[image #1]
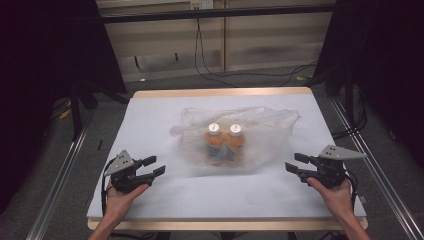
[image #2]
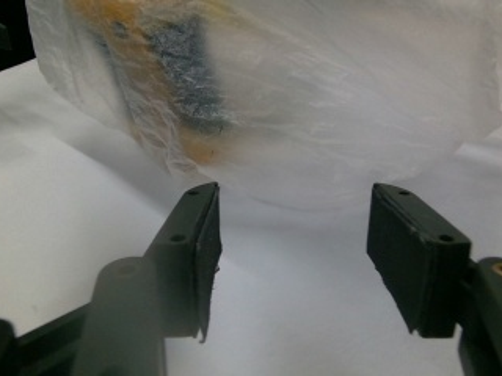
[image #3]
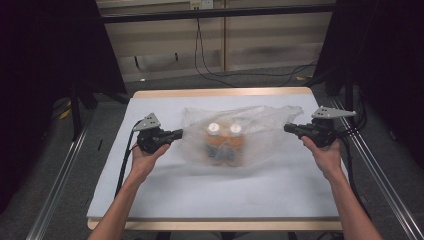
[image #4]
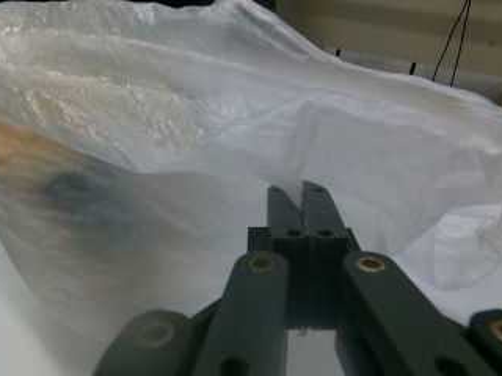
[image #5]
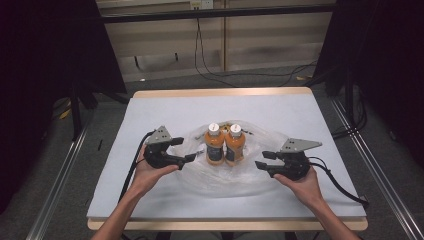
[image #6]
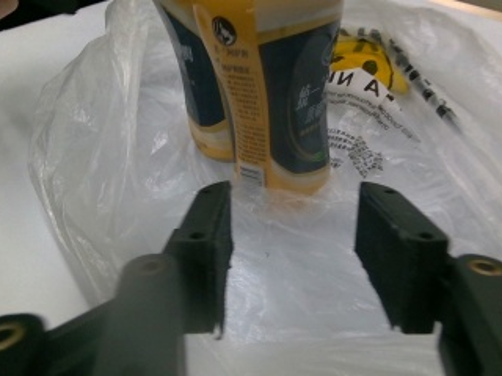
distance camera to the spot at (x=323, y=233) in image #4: 8.3 cm
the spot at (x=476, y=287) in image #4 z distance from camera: 21.1 cm
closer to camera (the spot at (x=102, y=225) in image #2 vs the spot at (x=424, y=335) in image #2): the spot at (x=424, y=335) in image #2
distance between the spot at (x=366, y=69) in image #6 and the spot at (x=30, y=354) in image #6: 25.7 cm
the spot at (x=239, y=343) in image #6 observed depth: 15.8 cm
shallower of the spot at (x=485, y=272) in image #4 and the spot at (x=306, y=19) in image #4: the spot at (x=485, y=272) in image #4
